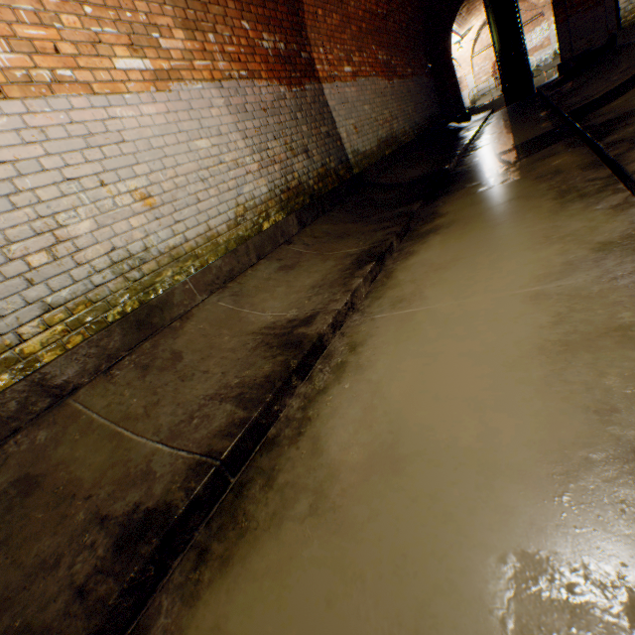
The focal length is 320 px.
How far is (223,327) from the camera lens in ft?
8.30

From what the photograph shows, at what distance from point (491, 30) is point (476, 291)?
63.0 feet

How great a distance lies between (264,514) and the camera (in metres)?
1.15

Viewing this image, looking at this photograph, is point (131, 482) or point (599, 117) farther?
point (599, 117)

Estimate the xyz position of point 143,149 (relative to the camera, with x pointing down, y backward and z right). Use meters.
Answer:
(-1.49, -2.82, -1.55)

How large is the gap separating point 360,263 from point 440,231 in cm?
87

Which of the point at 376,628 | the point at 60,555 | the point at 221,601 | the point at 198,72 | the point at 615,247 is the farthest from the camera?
the point at 198,72

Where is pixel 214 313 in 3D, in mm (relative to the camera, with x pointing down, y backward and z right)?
(-38, -2705, -875)

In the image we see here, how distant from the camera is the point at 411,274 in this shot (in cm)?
246

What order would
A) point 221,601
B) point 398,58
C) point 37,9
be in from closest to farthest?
1. point 221,601
2. point 37,9
3. point 398,58

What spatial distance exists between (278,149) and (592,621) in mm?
4798

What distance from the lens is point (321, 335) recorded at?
2.02 meters

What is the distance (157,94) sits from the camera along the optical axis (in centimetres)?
299

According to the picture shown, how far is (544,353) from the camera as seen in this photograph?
1.20 m

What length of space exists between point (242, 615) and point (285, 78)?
18.8 feet

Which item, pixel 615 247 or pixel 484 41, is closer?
pixel 615 247

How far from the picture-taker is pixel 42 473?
162 cm

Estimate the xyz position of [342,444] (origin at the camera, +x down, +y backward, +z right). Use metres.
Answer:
(0.51, -1.27, 0.10)

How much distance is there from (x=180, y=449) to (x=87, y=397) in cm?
93

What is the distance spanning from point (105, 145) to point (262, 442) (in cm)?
268

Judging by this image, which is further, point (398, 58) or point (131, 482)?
point (398, 58)

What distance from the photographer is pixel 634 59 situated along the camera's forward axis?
16.1ft

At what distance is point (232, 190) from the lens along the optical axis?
11.7 feet
